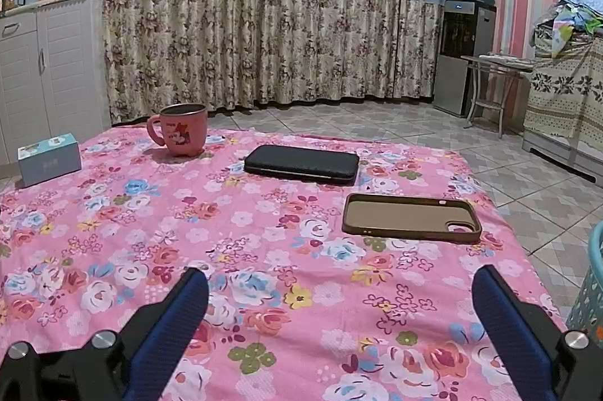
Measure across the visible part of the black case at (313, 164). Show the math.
True size ~ 15.4 cm
Edge pixels: (246, 157), (357, 170)
Size in the image = sqrt((357 - 246)**2 + (170 - 157)**2) = 112 px
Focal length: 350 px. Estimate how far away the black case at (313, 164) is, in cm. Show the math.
Depth = focal length * true size / size in the image = 350 * 15.4 / 112 = 48.1 cm
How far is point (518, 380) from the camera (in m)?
0.067
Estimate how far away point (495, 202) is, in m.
1.429
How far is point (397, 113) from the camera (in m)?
2.749
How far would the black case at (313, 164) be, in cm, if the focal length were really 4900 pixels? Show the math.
Depth = focal length * true size / size in the image = 4900 * 15.4 / 112 = 673.8 cm
